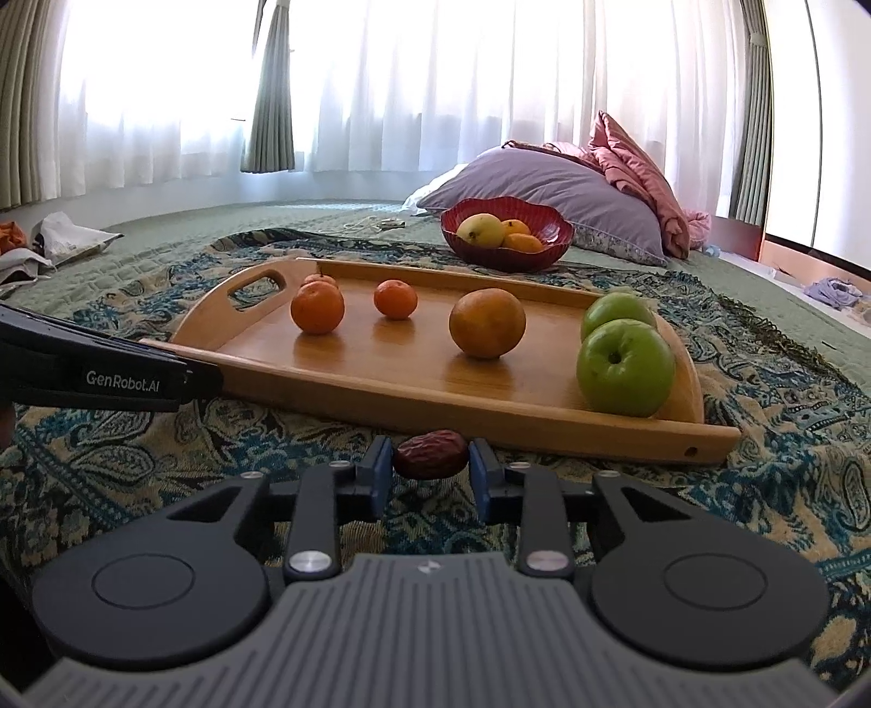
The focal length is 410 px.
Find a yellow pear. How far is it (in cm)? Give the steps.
Location: (482, 230)
Endpoints: (461, 222), (503, 237)
Size in pixels = sqrt((503 - 461)^2 + (237 - 222)^2) = 45 px
Actual size: about 6.8 cm
Depth = focal length * actual size / size in pixels = 410 * 6.8 / 45 = 62.0 cm
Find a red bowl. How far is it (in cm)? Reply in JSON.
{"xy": [549, 227], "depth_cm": 64.9}
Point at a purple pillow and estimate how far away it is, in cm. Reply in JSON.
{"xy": [612, 222], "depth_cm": 86.3}
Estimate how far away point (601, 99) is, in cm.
135.5
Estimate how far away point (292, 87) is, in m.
1.52
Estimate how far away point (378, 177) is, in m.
1.71
